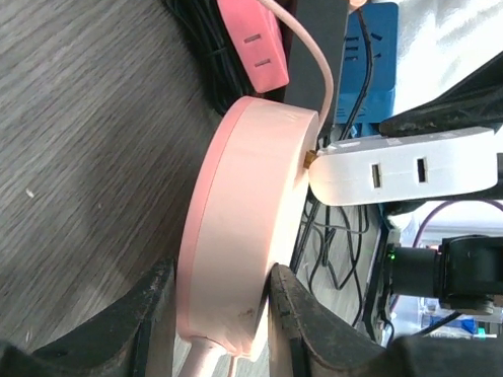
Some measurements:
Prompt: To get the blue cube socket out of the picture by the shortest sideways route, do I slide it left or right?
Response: right

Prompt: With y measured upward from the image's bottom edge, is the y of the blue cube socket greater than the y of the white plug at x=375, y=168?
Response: yes

